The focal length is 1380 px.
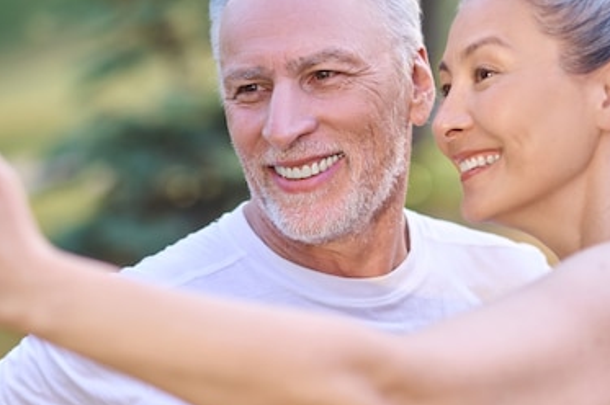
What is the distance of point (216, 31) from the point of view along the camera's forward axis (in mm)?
2723

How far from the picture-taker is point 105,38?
273 inches

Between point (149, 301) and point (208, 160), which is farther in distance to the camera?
point (208, 160)

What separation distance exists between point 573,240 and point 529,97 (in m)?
0.25

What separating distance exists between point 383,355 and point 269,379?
0.45 ft

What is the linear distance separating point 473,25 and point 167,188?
13.5ft

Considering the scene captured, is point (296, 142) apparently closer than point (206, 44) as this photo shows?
Yes

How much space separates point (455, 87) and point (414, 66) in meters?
0.60

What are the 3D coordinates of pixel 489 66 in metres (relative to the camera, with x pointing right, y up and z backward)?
(0.30, 0.22, -2.22)

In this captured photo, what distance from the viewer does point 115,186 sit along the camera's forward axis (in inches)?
246

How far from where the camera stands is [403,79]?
9.18 ft

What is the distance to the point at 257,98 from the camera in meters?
2.66

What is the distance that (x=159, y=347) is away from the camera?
1.48m

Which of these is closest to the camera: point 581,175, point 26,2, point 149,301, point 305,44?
point 149,301

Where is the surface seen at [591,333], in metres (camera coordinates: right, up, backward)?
(0.35, -0.16, -1.68)

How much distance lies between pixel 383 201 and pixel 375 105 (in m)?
0.19

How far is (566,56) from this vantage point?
2.17 meters

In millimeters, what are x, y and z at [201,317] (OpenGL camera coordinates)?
(-112, -126, -1502)

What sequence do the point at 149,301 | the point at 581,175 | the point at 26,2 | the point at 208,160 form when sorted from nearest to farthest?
the point at 149,301 → the point at 581,175 → the point at 208,160 → the point at 26,2

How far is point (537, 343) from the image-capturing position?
1.64 metres

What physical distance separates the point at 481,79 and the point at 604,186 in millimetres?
265

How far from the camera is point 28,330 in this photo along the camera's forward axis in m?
1.48

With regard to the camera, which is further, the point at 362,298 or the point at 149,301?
the point at 362,298
